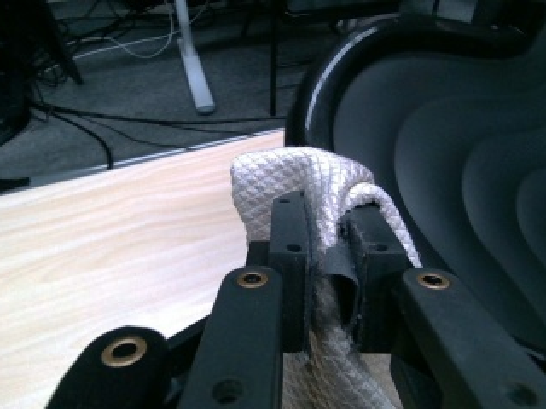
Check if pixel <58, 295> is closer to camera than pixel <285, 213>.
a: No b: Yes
a
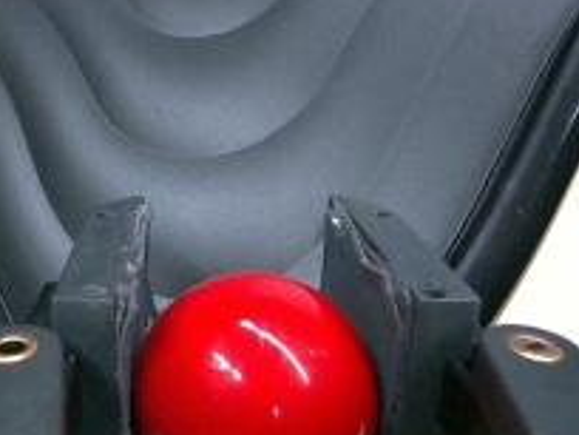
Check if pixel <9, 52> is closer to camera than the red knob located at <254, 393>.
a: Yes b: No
b
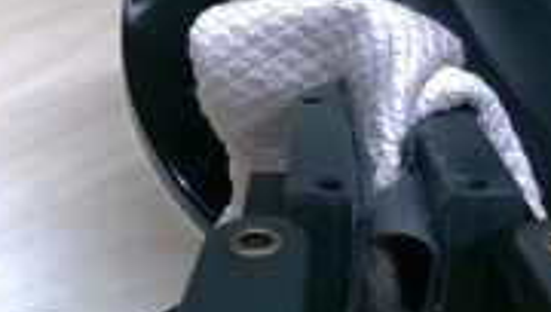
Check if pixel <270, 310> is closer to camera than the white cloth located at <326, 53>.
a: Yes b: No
a
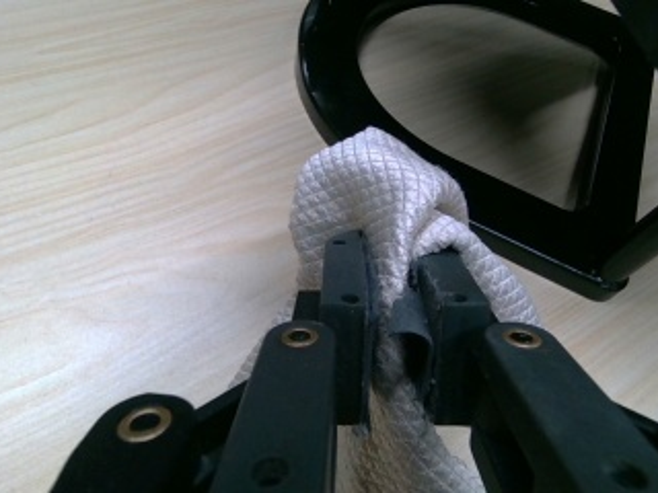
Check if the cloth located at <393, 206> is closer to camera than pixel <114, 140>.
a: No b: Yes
b
